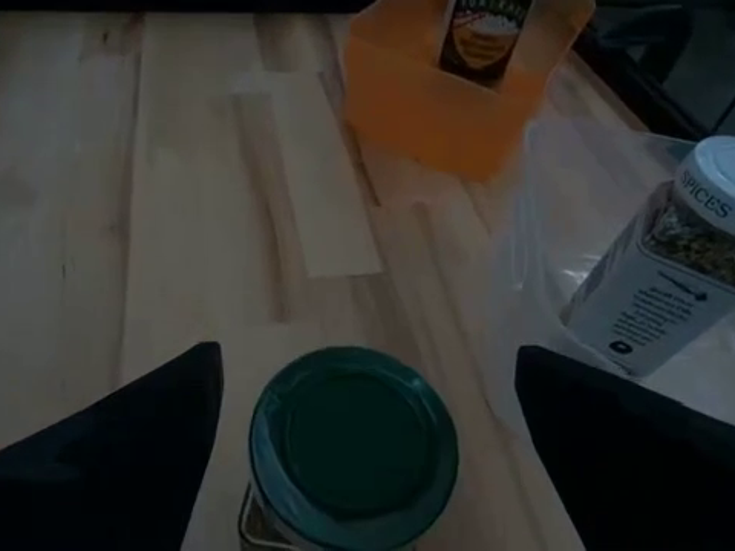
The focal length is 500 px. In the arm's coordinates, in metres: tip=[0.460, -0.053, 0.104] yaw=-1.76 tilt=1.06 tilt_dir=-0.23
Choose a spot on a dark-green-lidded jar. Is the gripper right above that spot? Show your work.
Dark-green-lidded jar: at (354, 444)
Going straight down, the gripper lands at: (373, 379)
Error right in the image ≈ -0.005 m
Error up in the image ≈ -0.016 m
Image right, in the arm's axes = (cos(yaw), sin(yaw)) = (cos(-1.76), sin(-1.76)) = (-0.188, -0.982)
Image up, in the arm's axes = (-sin(yaw), cos(yaw)) = (0.982, -0.188)
Move = error right × image right + error up × image up = -0.005 × (-0.188, -0.982) + (-0.016) × (0.982, -0.188) = (-0.015, 0.008) m
New position = tip + move = (0.460, -0.053) + (-0.015, 0.008) = (0.445, -0.045) m
Distance to move = √((-0.015)² + 0.008²) = 0.017 m
Lined up (within 0.02 m)? 0.017 < 0.02, so yes
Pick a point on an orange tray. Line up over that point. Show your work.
Orange tray: at (426, 106)
Going straight down, the gripper lands at: (373, 379)
Error right in the image ≈ 0.055 m
Error up in the image ≈ 0.224 m
Image right, in the arm's axes = (cos(yaw), sin(yaw)) = (cos(-1.76), sin(-1.76)) = (-0.188, -0.982)
Image up, in the arm's axes = (-sin(yaw), cos(yaw)) = (0.982, -0.188)
Move = error right × image right + error up × image up = 0.055 × (-0.188, -0.982) + 0.224 × (0.982, -0.188) = (0.210, -0.096) m
New position = tip + move = (0.460, -0.053) + (0.210, -0.096) = (0.670, -0.149) m
Distance to move = √(0.210² + (-0.096)²) = 0.231 m
Lined up already (within 0.02 m)? 0.231 ≥ 0.02, so no
